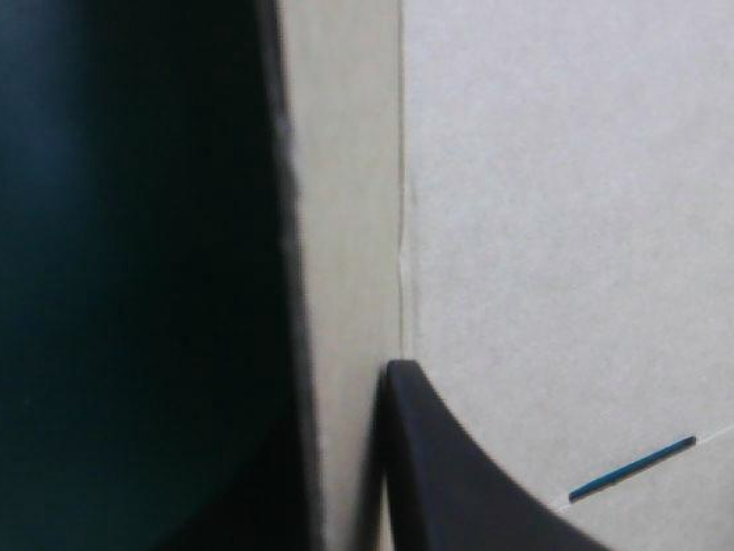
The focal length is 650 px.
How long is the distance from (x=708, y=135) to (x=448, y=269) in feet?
0.31

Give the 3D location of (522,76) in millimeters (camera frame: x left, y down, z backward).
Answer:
(-38, -49, -157)

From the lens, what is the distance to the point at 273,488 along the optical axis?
0.08 meters

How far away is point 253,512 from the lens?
0.240 feet

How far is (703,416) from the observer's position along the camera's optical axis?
23.1cm

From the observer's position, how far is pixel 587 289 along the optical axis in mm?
189

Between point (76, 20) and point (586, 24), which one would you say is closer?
point (76, 20)

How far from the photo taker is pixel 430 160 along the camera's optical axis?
15.3cm

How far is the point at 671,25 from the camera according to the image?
176 mm

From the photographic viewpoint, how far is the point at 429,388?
0.11 metres

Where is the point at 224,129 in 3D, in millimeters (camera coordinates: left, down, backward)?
(28, -29, -128)

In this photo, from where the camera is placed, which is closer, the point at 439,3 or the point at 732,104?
the point at 439,3

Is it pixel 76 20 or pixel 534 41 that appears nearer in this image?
pixel 76 20

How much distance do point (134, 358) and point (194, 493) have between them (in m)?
0.04

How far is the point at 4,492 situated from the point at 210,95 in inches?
3.43

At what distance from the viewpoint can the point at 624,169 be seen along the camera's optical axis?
7.20 inches

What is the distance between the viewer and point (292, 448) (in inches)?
3.46

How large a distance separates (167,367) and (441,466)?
7.4 cm

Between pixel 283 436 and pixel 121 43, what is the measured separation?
0.251ft

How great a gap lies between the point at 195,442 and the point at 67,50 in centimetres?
8.4

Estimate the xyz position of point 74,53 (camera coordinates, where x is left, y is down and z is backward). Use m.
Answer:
(0.052, -0.039, -0.113)
